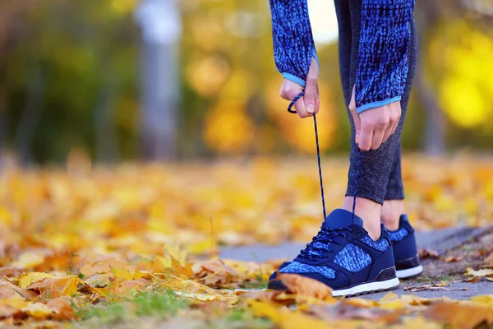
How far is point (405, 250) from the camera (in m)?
3.018
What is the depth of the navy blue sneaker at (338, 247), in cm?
282.8
